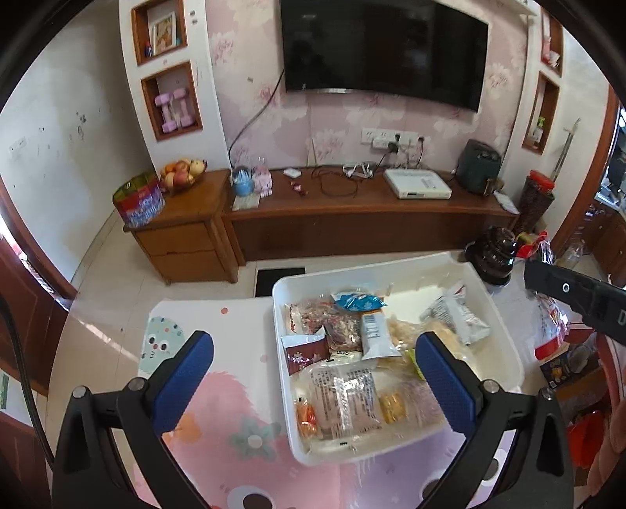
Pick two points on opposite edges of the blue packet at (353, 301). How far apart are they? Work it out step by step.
Actual size ≈ 7.4 cm
Edges: (334, 301), (383, 301)
Size in pixels = 383 − 334 = 49 px
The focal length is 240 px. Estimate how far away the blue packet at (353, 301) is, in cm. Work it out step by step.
Distance = focal length × actual size / size in pixels = 240 × 7.4 / 49 = 36.2 cm
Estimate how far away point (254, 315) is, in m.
0.391
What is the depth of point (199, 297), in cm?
120.5
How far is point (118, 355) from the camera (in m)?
0.960
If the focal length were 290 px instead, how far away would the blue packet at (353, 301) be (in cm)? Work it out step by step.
Distance = focal length × actual size / size in pixels = 290 × 7.4 / 49 = 43.8 cm
